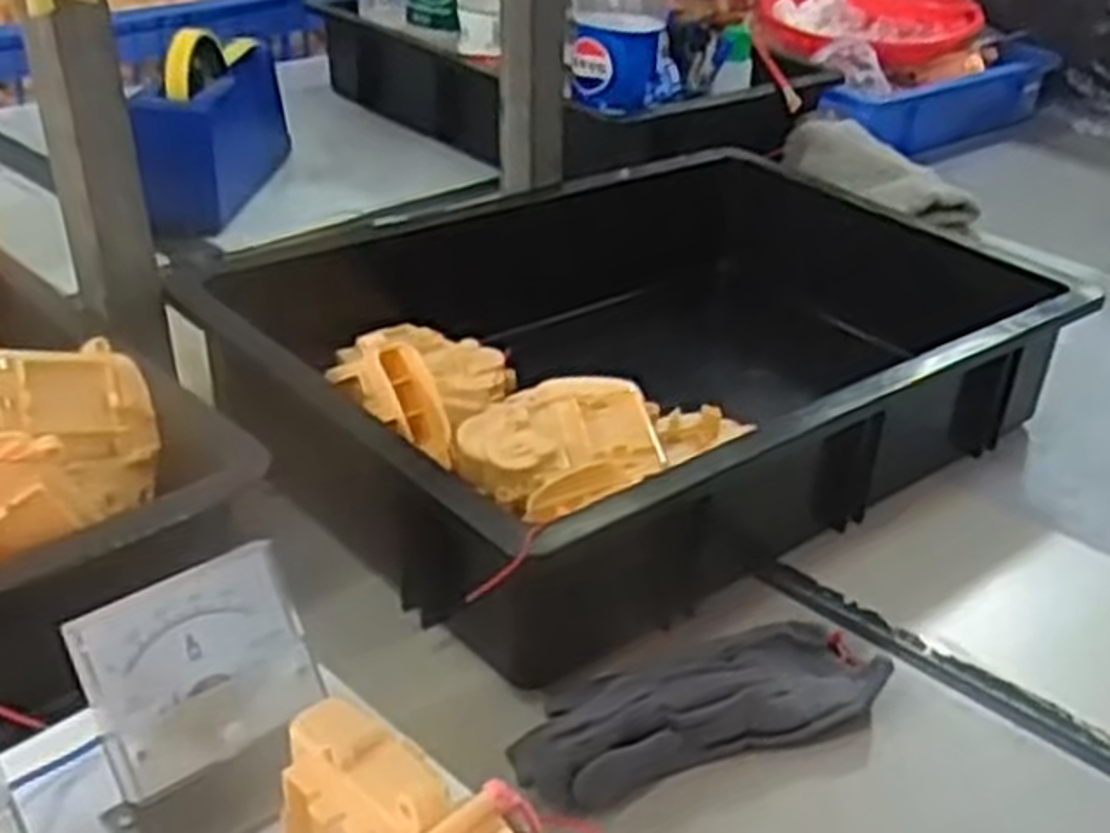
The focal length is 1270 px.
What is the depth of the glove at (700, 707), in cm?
52.8
